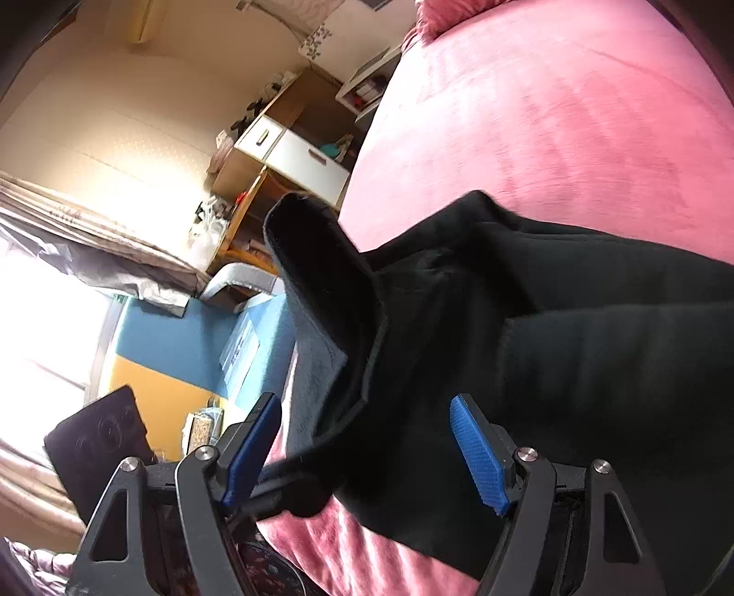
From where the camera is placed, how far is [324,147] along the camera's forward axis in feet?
5.144

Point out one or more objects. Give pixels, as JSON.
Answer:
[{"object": "pants", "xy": [573, 366]}]

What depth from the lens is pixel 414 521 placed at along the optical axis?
0.441ft

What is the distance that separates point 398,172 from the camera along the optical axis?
0.338m

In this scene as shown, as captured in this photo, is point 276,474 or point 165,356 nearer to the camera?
point 276,474

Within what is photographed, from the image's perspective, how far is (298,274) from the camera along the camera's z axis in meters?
0.151

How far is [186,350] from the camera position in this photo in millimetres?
1028

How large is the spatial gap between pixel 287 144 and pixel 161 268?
34.18 inches

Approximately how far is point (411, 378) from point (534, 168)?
0.200 meters

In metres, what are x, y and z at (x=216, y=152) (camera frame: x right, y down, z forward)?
(-0.838, -0.935, 1.233)

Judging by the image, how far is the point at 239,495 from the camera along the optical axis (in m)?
0.064

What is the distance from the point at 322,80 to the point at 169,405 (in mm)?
2028

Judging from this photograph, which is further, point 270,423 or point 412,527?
point 412,527

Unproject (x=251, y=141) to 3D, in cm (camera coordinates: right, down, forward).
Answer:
(-55.0, -85.3, 108.7)

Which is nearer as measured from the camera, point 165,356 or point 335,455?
point 335,455

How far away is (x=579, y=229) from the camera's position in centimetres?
13.7

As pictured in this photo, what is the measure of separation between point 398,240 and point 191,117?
1.975 metres

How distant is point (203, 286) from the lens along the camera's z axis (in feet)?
3.547
